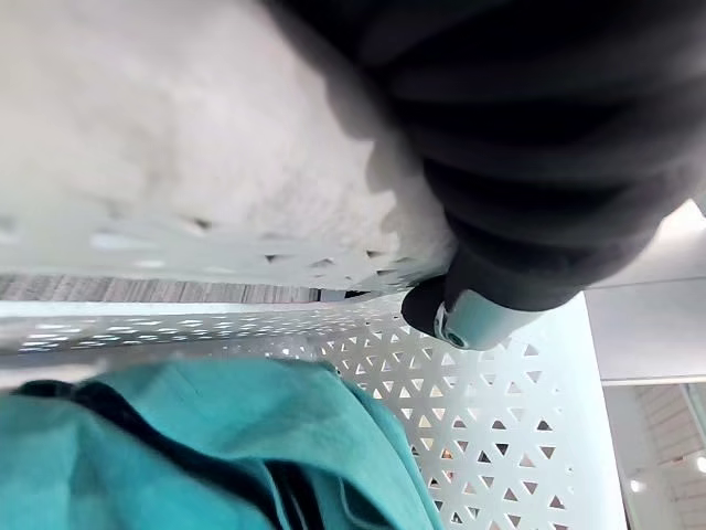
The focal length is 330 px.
Depth reading at the spot at (253, 257) in centimetres?
=> 7.2cm from the camera.
Between the spot at (291, 99) and the spot at (431, 425), which is nearer the lens?
=> The spot at (291, 99).
Compute the depth of the spot at (32, 403) in camera coordinates. Answer in centimetres.
=> Roughly 9.8cm from the viewpoint.
From this vantage point, how far off is the spot at (509, 495) in centimetres?
=> The camera is 15.3cm from the spot at (509, 495).
Could you estimate how far the spot at (405, 166) is from the camera in centimetres?
=> 6.5cm, roughly.
The spot at (32, 403) is how far from the spot at (291, 99) in centimetres?
=> 11.9cm or so.
